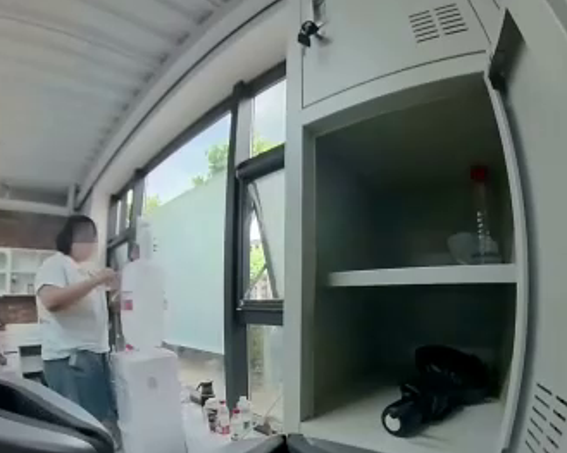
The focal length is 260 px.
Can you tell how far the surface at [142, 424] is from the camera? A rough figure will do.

~94 centimeters.

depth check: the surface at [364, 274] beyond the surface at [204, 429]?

Nope.

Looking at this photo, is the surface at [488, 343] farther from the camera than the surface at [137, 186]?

Nope.

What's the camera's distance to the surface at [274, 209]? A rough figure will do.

~149 centimeters.

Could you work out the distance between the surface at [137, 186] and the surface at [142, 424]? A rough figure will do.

~250 centimeters.

